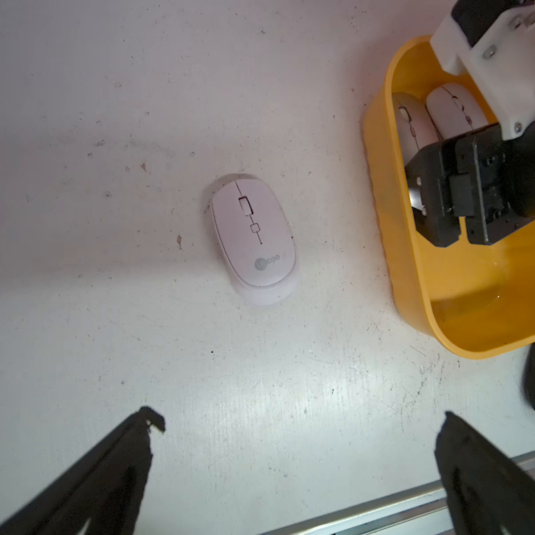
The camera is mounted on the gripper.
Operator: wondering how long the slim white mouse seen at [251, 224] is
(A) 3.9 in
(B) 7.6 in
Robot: (A) 3.9 in
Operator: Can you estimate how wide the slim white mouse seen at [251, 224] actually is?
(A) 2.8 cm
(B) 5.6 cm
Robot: (B) 5.6 cm
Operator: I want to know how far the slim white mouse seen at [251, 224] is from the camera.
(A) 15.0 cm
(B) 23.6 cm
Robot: (B) 23.6 cm
